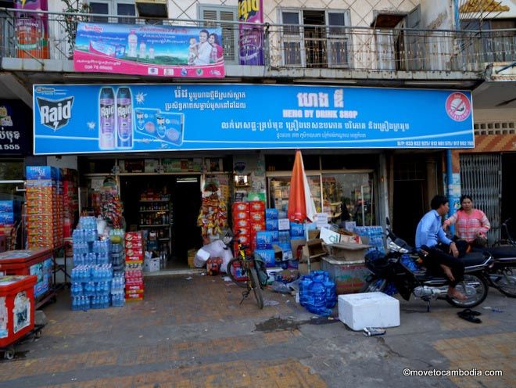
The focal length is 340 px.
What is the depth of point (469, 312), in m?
5.43
